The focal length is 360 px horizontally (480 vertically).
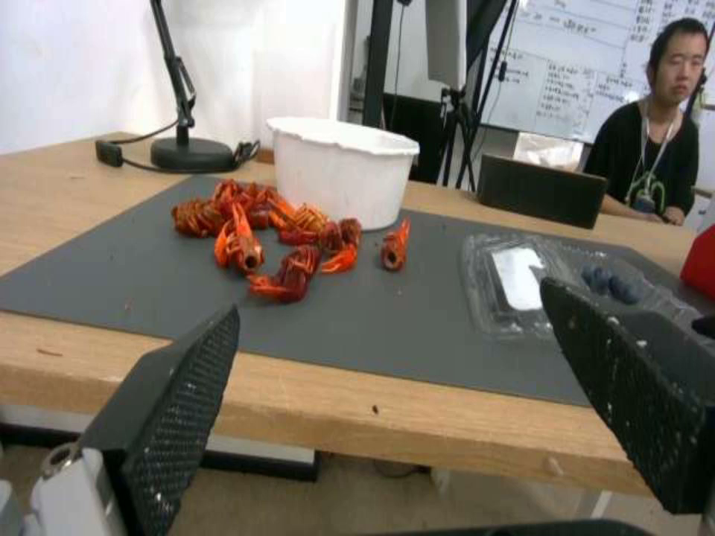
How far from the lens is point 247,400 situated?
232mm

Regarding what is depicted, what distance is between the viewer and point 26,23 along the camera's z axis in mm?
748

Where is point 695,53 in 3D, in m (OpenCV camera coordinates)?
(1.452, -0.705, 1.552)

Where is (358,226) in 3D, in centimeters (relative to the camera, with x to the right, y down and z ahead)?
(0.3, -4.3, 46.3)

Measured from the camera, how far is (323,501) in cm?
111.7

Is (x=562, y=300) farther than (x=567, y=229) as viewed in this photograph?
No

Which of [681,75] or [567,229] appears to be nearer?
[567,229]

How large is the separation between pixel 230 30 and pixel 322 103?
0.224 m

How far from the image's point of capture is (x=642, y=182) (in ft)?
5.828

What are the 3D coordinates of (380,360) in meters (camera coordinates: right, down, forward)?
(0.019, 0.051, 0.283)

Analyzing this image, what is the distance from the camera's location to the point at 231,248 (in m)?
0.354

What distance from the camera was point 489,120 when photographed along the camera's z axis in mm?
2426

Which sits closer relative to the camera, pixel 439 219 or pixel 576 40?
pixel 439 219

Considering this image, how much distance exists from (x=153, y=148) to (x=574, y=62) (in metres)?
2.607

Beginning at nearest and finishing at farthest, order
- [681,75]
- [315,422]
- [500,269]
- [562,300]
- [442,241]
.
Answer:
[562,300], [315,422], [500,269], [442,241], [681,75]

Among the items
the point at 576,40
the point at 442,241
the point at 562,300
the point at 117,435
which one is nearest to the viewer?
the point at 117,435

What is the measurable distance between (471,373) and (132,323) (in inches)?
10.32

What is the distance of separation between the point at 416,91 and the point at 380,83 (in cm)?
183.7

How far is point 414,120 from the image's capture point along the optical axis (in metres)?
2.586

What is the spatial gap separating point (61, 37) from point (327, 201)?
709 millimetres

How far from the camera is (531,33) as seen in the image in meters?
2.292

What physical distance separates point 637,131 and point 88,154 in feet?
7.178

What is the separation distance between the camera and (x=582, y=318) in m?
0.100
